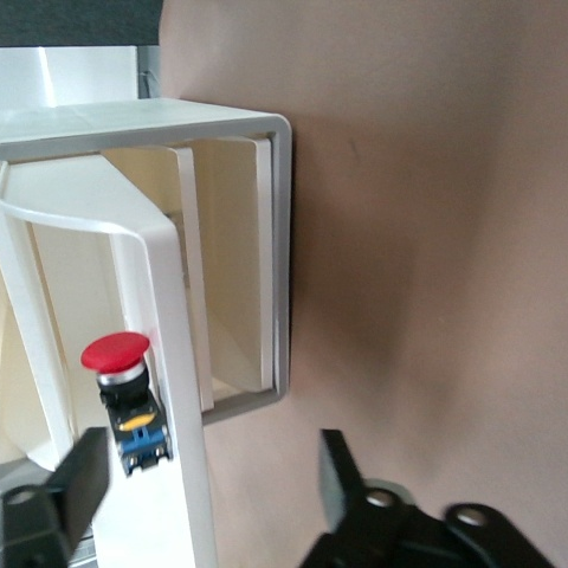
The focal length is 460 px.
end effector to the red-capped button at (113, 354) axial:
9.9 cm
claw alignment to the red-capped button at (113, 354):
6.3 cm to the left, 1.6 cm up
